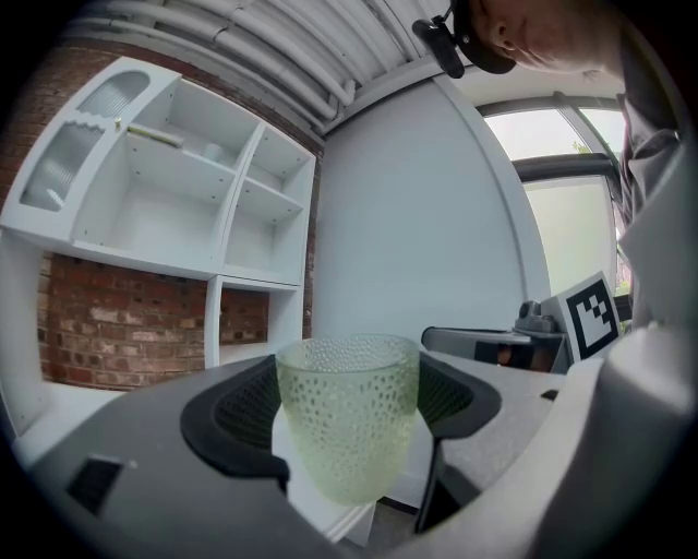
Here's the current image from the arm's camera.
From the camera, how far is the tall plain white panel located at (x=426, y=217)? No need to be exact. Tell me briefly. It's about 67 centimetres away.
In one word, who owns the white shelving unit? Unknown
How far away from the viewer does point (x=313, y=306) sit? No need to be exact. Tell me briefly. 102 centimetres, roughly.
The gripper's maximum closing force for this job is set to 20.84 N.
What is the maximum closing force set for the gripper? The maximum closing force is set to 20.84 N.
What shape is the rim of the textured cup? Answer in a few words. Round
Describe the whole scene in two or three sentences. A gripper with dark fingers is around a pale green, translucent cup with a bumpy texture. Behind it are a white shelving unit against a red brick wall, a plain pale panel and a window. Part of a person wearing something dark on their head is visible at the top right.
